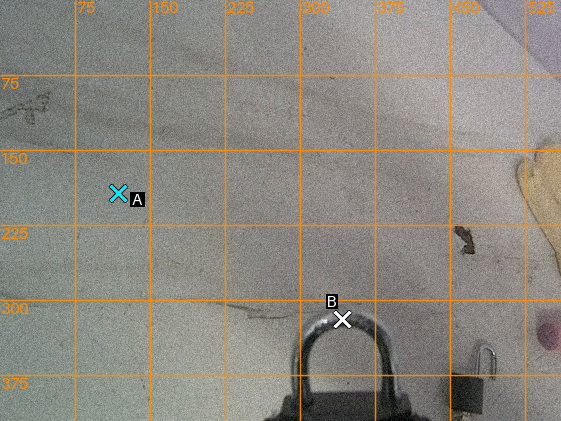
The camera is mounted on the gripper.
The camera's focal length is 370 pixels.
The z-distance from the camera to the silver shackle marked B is 3.4 inches.
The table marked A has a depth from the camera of 11.5 inches.
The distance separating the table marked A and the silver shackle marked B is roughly 9.6 inches.
